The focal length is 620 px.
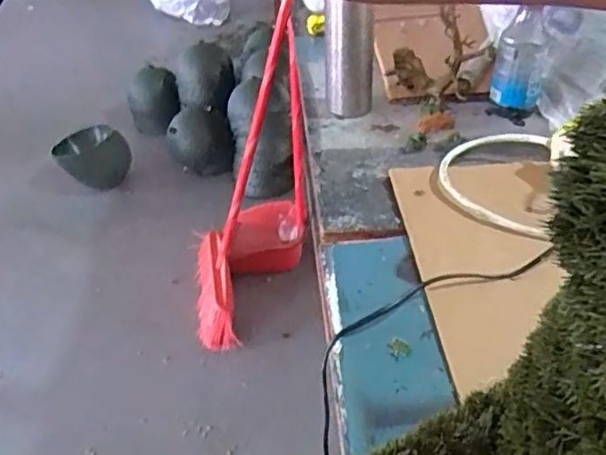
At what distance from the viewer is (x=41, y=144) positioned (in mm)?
2470

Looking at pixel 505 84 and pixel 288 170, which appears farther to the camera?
pixel 288 170

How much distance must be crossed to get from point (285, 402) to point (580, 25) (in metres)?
0.945

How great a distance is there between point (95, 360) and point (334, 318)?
1.179 m

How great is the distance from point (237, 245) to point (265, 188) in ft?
1.089

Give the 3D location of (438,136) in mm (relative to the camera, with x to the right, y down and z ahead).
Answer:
(171, -114, 785)

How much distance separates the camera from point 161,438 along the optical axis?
131.4cm

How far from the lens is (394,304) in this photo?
1.764ft

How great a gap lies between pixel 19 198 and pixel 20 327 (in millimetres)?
725

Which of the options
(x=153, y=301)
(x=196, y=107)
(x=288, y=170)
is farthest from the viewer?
(x=196, y=107)

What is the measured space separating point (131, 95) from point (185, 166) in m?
0.583

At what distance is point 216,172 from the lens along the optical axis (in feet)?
7.316

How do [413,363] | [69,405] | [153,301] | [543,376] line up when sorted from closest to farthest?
[543,376], [413,363], [69,405], [153,301]

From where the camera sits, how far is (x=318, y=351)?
146.9 cm

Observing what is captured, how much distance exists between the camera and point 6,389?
1475 millimetres

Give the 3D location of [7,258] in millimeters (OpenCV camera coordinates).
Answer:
(-944, 98, 1950)

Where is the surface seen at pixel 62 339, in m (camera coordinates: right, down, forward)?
(-0.635, 0.296, 1.619)

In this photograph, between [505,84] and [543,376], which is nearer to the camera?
[543,376]

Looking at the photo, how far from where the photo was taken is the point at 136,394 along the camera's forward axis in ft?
4.680

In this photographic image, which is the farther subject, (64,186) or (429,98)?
(64,186)

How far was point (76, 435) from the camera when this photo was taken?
1.335 m

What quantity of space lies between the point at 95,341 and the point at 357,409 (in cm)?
129.6

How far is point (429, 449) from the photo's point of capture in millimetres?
355
